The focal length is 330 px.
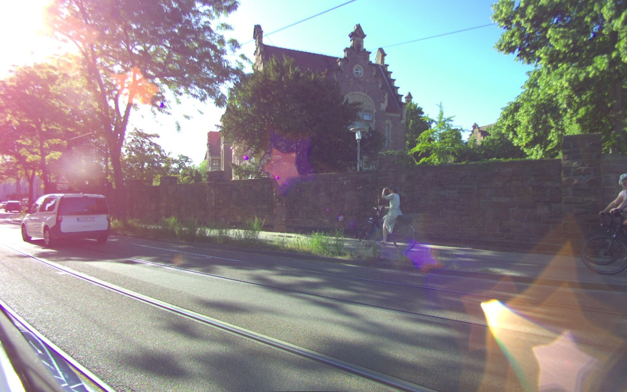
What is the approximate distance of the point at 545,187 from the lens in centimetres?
799

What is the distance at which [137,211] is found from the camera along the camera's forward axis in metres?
21.6

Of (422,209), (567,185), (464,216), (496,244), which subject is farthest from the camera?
(422,209)

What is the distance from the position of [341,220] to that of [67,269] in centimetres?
791

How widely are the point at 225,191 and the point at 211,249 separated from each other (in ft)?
19.2

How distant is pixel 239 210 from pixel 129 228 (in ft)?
17.1

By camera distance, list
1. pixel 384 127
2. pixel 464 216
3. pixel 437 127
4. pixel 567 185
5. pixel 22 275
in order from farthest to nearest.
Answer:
pixel 437 127 > pixel 384 127 > pixel 464 216 > pixel 567 185 > pixel 22 275

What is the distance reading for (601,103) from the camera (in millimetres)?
14525

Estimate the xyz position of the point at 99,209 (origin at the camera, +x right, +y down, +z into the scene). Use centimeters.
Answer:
(-695, 46, 1084)

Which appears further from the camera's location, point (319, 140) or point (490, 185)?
point (319, 140)

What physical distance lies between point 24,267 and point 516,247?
11.8 metres

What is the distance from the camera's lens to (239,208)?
49.5 ft

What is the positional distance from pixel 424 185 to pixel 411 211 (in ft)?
5.51

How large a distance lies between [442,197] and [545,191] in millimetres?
2430

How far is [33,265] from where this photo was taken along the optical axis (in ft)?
25.5

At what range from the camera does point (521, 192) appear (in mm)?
8270

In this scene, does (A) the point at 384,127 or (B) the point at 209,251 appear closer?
(B) the point at 209,251

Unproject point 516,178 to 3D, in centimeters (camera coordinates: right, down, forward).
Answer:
(532, -40, 836)

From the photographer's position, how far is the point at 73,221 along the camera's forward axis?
10231 millimetres

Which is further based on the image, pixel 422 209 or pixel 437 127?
pixel 437 127

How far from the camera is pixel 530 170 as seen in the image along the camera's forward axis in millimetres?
8177

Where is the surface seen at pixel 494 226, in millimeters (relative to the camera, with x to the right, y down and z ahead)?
(4914, 816, 8620)

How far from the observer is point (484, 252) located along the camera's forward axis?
8301 millimetres
